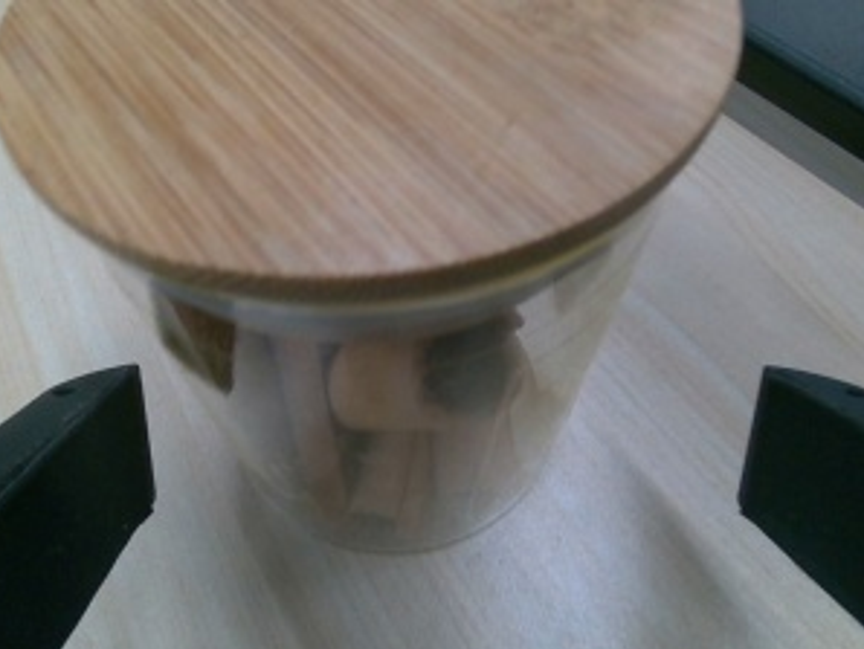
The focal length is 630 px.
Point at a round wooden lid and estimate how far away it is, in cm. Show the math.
Position in the image: (340, 152)
Endpoints: (13, 150), (691, 150)
Apparent size = 691 - 13 = 678 px
True size ≈ 5.1 cm
Distance from the camera = focal length * true size / apparent size = 630 * 5.1 / 678 = 4.7 cm
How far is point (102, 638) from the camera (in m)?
0.109
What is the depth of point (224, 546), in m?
0.116
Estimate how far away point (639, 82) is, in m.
0.048
